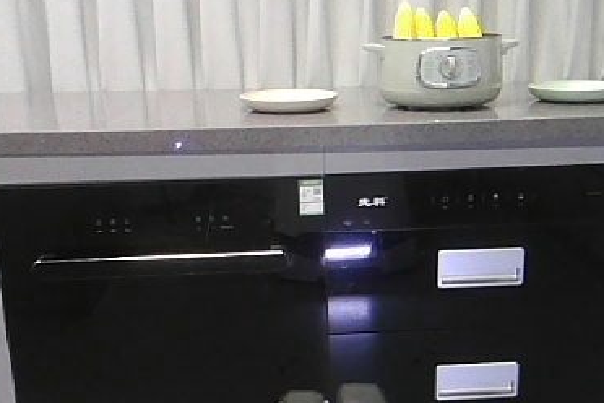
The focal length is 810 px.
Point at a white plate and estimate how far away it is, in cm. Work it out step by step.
Pixel: (278, 99)
Endpoints: (244, 101), (332, 101)
Size in the image = 332 - 244 = 88 px
True size ≈ 16.8 cm
Distance = focal length × true size / size in the image = 810 × 16.8 / 88 = 154.6 cm
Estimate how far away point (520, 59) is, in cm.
200.3
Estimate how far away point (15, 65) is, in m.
2.013
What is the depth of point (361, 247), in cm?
147.4
